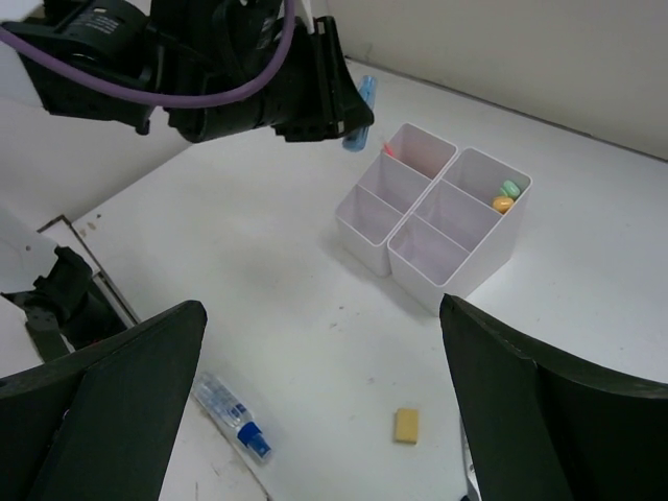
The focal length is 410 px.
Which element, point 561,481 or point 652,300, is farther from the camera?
point 652,300

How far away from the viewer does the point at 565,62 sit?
2.092 feet

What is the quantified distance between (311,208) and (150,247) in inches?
10.90

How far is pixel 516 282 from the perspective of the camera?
0.523m

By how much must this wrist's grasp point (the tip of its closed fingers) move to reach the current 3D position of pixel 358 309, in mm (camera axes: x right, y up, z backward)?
(34, -54, -391)

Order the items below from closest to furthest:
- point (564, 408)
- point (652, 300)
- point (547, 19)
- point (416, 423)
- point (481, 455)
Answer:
point (564, 408), point (481, 455), point (416, 423), point (652, 300), point (547, 19)

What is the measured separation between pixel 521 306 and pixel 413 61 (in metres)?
0.600

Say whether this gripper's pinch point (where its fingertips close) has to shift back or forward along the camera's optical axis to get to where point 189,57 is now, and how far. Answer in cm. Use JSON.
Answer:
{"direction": "forward", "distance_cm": 11.1}

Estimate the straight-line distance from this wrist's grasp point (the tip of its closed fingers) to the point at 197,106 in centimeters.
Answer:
18.6

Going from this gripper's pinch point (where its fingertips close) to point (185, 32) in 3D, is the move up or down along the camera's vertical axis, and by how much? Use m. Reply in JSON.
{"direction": "up", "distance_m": 0.156}

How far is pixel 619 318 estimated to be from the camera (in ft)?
1.538

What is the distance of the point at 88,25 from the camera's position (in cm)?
25.3

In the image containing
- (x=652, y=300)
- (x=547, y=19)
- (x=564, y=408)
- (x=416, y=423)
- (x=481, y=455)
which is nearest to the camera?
(x=564, y=408)

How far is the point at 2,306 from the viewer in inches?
25.88

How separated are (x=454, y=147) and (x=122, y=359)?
1.575 feet

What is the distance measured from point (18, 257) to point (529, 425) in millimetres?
531

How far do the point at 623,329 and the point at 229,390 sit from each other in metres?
0.463

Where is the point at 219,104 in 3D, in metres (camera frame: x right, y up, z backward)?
(-0.077, 0.099, -0.273)

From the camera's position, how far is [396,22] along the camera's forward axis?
837 millimetres

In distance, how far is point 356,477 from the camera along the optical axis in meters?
0.417

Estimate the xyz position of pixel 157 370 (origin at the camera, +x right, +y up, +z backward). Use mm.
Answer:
(-48, -31, -110)

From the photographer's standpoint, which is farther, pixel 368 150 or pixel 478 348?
pixel 368 150

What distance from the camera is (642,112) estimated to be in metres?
0.601

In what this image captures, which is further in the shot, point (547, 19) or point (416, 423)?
point (547, 19)

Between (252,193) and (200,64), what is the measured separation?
46.8 cm

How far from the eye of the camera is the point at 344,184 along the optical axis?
69.5 cm

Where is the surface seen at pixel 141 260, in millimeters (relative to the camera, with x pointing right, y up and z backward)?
(-319, -11, -671)
